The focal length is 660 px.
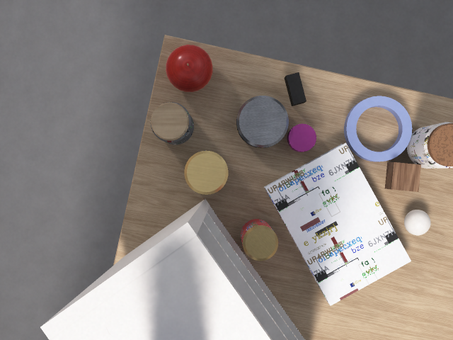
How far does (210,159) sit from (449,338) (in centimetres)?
51.2

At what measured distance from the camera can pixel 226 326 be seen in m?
0.604

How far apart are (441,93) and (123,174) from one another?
1.018 meters

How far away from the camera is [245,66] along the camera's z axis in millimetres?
1106

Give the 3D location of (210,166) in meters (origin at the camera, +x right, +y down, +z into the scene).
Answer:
(-0.024, -0.005, 0.984)

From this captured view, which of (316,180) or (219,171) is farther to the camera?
(316,180)

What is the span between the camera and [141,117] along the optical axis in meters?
2.050

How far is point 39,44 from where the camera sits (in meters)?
2.050

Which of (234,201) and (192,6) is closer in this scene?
(234,201)

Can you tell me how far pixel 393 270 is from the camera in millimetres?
1070

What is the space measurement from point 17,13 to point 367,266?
146.5cm

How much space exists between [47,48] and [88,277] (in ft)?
2.367

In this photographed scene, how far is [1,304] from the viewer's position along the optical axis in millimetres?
2050

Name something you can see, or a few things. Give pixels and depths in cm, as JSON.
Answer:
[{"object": "cylinder", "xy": [301, 137], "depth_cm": 108.1}]

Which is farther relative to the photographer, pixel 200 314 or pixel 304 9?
pixel 304 9

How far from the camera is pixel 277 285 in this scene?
1.106 metres

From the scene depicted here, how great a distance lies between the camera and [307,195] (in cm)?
107.0

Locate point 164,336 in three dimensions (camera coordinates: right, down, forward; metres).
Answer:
(-0.057, 0.152, 0.604)
